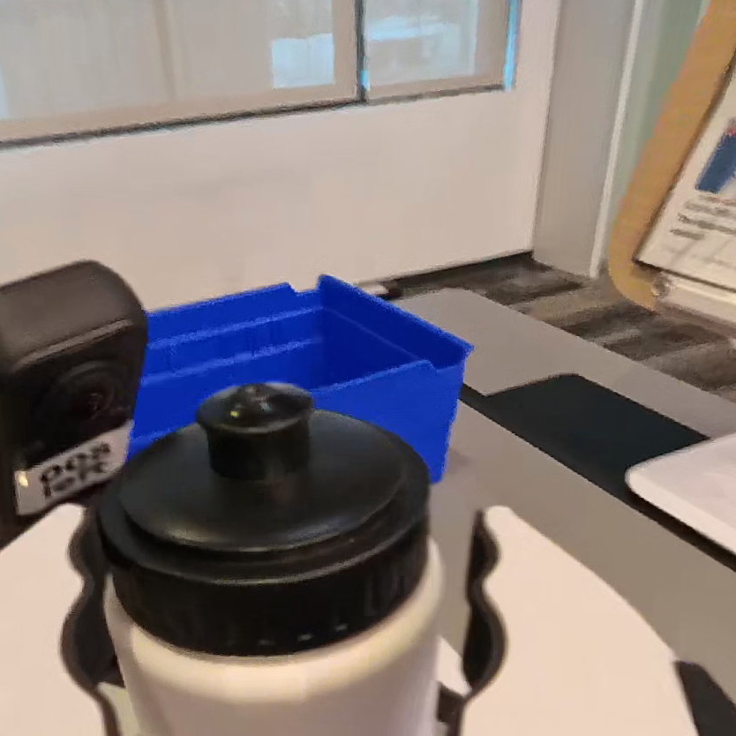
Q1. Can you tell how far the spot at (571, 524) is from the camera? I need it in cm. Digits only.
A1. 46.7

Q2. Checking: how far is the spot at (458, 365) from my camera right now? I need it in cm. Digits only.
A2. 47.5

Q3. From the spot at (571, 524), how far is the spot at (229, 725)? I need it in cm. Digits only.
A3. 38.7

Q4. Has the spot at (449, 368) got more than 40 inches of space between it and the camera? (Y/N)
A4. N

